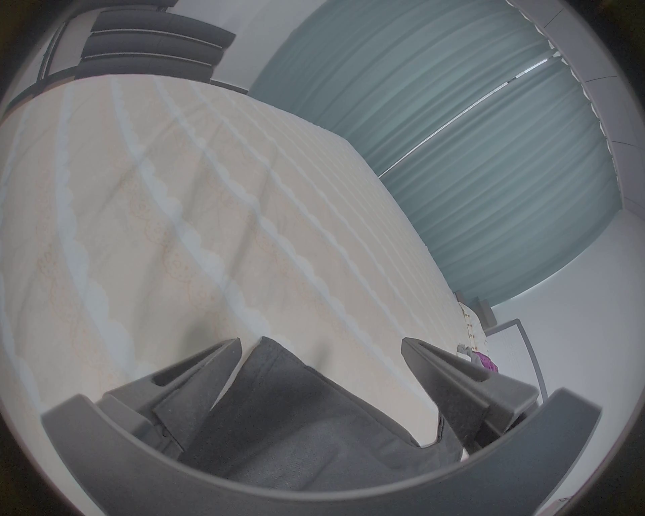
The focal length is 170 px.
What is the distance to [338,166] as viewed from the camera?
1.557 feet

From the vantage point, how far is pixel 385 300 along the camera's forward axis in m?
0.272

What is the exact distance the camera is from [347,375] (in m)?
0.150

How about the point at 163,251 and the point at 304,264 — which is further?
the point at 304,264

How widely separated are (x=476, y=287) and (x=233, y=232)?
6.532ft

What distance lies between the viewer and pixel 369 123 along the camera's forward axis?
3.626 ft

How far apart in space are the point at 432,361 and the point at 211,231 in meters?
0.165

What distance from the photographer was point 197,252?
0.110 metres

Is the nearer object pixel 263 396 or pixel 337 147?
pixel 263 396

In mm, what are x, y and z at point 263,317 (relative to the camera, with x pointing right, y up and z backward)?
(-44, -46, -124)

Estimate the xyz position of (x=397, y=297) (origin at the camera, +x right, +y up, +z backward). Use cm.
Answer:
(14.5, -7.7, -31.3)

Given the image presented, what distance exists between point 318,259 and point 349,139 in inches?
55.75

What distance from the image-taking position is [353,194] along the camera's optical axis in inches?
16.66

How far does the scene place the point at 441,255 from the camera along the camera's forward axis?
4.373 ft

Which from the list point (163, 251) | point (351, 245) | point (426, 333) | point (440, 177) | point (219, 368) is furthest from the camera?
point (440, 177)

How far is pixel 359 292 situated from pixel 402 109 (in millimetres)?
1450

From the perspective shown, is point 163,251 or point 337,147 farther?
point 337,147

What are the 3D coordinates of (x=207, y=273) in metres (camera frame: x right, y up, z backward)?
(-0.081, -0.011, -0.109)

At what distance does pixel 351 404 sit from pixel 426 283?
0.538m

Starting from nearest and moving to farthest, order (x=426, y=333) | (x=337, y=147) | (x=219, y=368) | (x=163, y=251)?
1. (x=219, y=368)
2. (x=163, y=251)
3. (x=426, y=333)
4. (x=337, y=147)

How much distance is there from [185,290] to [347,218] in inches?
11.05

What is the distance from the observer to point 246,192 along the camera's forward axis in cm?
17.3

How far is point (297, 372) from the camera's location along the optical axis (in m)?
0.104
